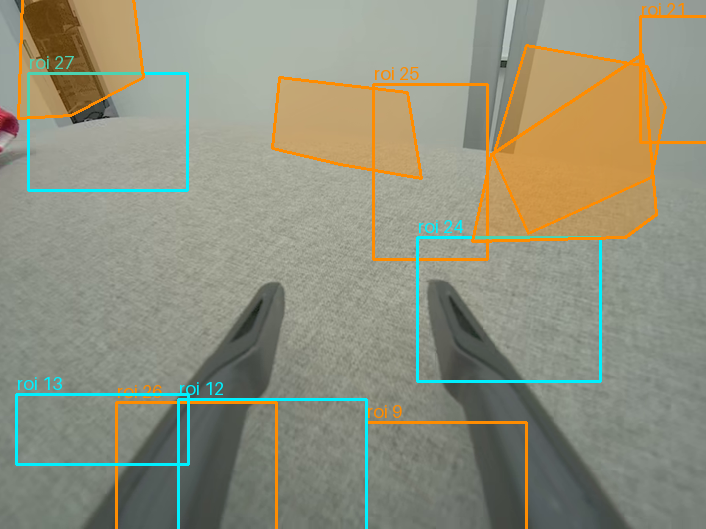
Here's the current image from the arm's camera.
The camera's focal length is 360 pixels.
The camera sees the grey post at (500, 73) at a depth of 505 mm.
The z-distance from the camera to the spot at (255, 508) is 84 mm.
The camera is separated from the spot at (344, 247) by 161 mm.
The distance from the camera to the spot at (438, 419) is 98 mm.
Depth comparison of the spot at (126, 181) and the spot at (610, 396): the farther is the spot at (126, 181).
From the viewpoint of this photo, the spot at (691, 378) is 103 mm away.
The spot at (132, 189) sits 231 mm from the camera.
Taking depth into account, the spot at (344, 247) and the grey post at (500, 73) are 478 mm apart.
